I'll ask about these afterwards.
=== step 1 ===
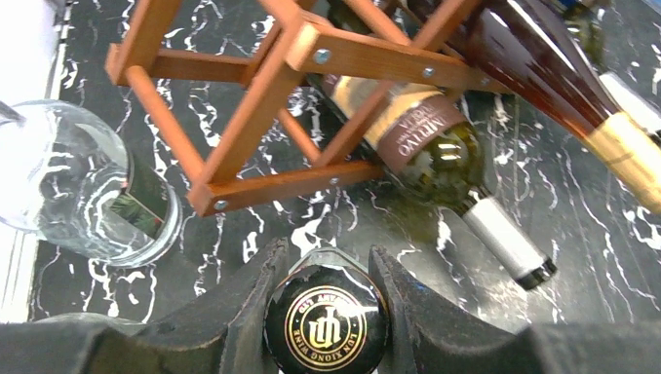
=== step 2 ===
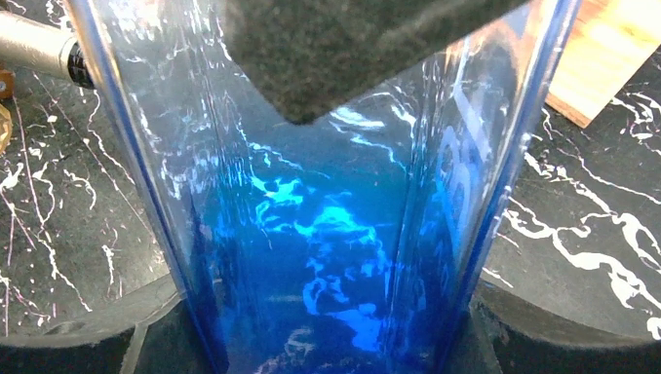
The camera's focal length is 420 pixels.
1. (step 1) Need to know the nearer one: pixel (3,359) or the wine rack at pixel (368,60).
pixel (3,359)
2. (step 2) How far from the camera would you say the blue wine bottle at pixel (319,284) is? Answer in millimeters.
about 87mm
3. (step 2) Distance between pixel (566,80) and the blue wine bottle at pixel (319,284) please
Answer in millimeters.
about 342mm
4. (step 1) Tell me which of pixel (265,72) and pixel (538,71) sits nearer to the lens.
pixel (265,72)
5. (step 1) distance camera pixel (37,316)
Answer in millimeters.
about 375mm
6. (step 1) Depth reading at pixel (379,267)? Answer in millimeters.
about 118mm
